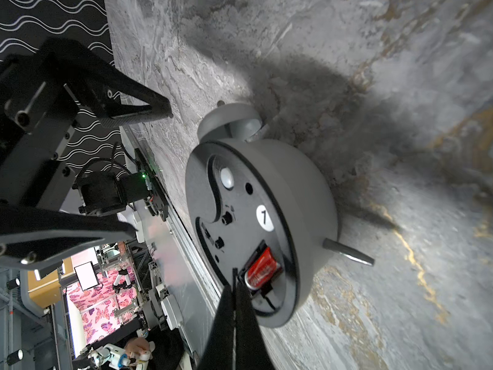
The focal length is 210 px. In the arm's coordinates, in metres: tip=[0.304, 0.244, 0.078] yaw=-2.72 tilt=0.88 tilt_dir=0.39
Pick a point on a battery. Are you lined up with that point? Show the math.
Battery: at (261, 267)
Spot straight below the gripper: (276, 268)
Offset right in the picture ≈ -0.010 m
Offset up in the picture ≈ -0.007 m
Picture right, in the arm's axes = (cos(yaw), sin(yaw)) = (cos(-2.72), sin(-2.72)) = (-0.912, -0.409)
Picture up, in the arm's axes = (-sin(yaw), cos(yaw)) = (0.409, -0.912)
Move = offset right * picture right + offset up * picture up = -0.010 * (-0.912, -0.409) + (-0.007) * (0.409, -0.912) = (0.006, 0.010) m
Goal = tip + move = (0.304, 0.244) + (0.006, 0.010) = (0.310, 0.254) m
Distance to move = sqrt(0.006^2 + 0.010^2) = 0.012 m
Lined up (within 0.02 m)? 0.012 < 0.02, so yes
